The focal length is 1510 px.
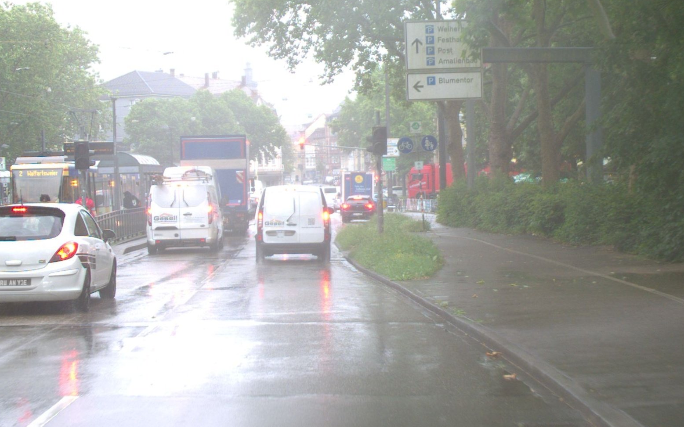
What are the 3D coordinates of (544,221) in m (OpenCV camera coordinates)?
(5.62, 0.21, 41.66)

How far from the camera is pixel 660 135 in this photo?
29.1 metres

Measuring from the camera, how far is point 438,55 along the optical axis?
35.9 meters

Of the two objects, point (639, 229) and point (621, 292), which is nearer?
point (621, 292)

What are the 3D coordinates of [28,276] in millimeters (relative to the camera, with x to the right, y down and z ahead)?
(-3853, 771, 18483)

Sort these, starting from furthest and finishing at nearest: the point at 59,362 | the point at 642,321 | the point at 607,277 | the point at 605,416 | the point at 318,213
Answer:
the point at 318,213
the point at 607,277
the point at 59,362
the point at 642,321
the point at 605,416

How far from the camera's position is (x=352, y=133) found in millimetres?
36160

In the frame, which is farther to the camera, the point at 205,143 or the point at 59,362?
the point at 205,143

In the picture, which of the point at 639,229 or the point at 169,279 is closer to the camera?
the point at 639,229

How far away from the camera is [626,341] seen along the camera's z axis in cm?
1433

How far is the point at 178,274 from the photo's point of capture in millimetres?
41204

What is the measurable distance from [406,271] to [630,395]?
14919mm

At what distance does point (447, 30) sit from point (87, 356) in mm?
19179

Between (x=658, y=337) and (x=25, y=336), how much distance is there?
8.01m

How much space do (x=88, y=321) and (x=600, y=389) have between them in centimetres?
895

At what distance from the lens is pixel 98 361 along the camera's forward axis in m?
18.7

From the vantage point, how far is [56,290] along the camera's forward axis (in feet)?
60.7

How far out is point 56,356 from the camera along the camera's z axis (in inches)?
728

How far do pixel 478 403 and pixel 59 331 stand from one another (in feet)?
62.5

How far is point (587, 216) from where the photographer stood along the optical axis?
34263 mm

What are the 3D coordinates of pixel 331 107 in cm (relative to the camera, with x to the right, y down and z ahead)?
(-25, -253, 3607)

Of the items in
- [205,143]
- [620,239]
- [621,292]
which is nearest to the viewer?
[621,292]

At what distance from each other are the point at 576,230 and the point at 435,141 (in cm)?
1764
